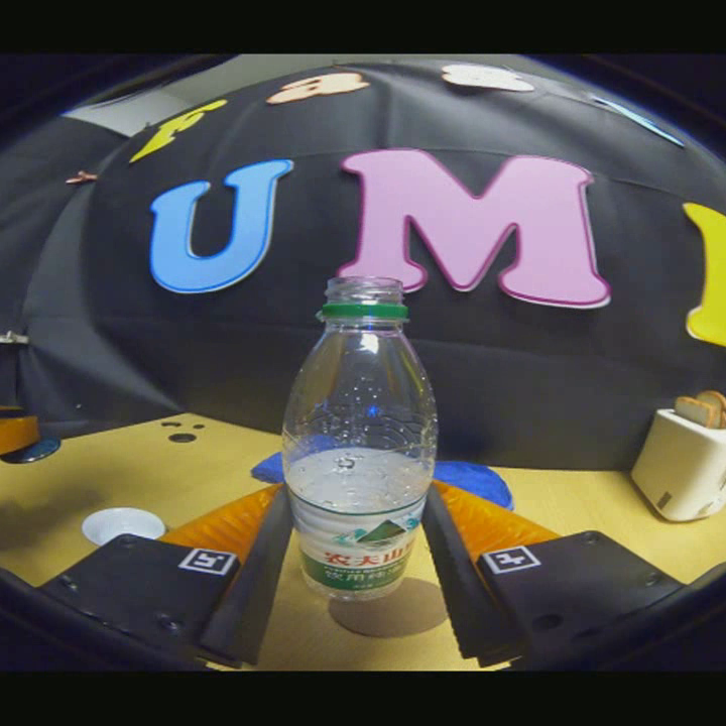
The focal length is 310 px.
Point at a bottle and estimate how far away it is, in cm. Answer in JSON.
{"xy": [361, 401], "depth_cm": 10.7}
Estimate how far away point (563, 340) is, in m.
0.360
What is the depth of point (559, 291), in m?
0.334
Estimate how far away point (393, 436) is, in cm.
10.7
